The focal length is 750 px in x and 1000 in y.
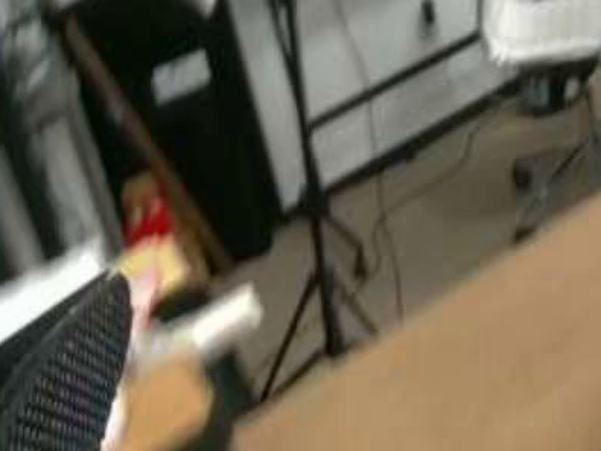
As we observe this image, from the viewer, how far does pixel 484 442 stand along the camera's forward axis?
1.605 feet

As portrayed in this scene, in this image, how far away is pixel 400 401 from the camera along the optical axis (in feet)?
1.783

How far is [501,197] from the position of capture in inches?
84.63

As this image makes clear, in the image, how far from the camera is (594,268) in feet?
1.910

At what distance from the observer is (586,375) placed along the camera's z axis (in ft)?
1.650
